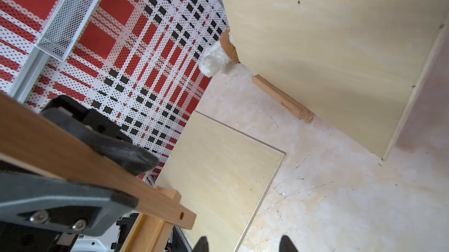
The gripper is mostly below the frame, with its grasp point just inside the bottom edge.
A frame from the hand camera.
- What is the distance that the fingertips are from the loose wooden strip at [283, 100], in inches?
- 13.1 in
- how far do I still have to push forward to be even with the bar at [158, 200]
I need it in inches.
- 2.3 in
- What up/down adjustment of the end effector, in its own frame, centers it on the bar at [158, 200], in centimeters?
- Down by 2.2 cm
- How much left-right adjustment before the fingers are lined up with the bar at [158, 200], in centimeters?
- Left by 7.2 cm
